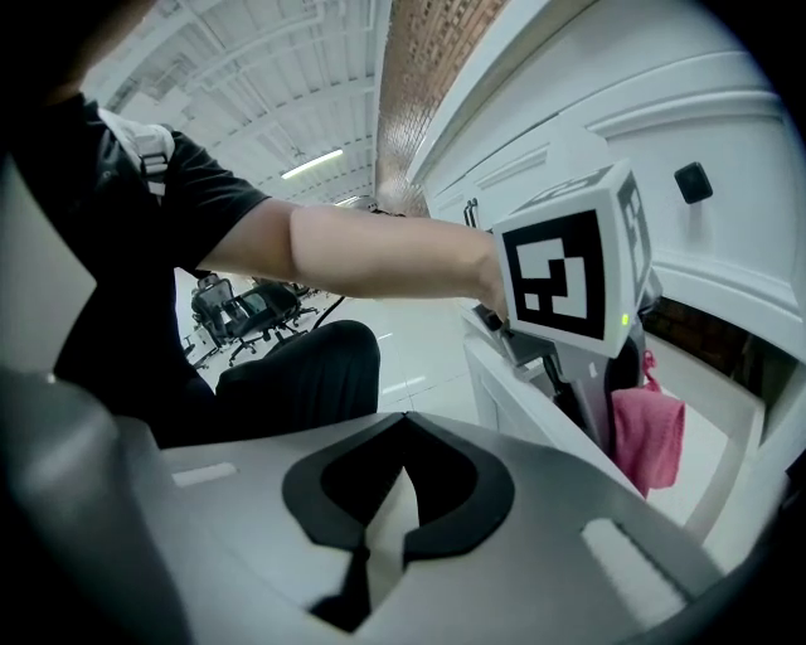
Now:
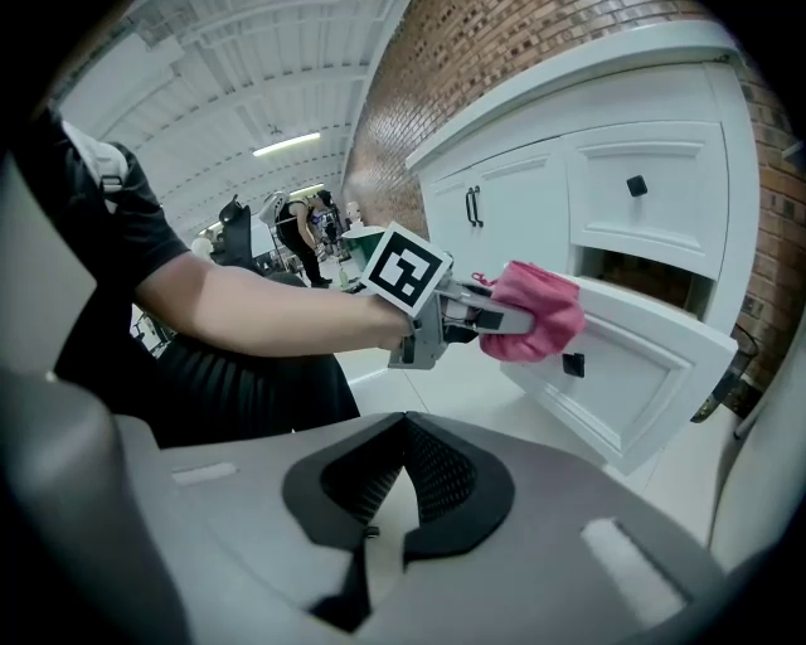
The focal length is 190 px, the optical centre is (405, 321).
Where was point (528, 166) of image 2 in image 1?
[526, 166]
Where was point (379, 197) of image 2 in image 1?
[407, 206]
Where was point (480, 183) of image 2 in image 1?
[477, 194]
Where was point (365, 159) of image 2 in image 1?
[390, 169]
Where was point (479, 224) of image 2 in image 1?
hidden
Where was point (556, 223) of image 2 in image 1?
hidden
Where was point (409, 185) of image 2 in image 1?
hidden
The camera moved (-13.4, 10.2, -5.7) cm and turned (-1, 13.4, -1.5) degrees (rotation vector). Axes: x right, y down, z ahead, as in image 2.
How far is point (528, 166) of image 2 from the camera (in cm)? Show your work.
Same point in image 1: (526, 166)
Lens distortion: too large to triangulate
Depth by eye ≈ 31.4 cm
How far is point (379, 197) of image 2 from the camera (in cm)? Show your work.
Same point in image 1: (407, 206)
Lens distortion: too large to triangulate
Depth by eye ≈ 260.5 cm
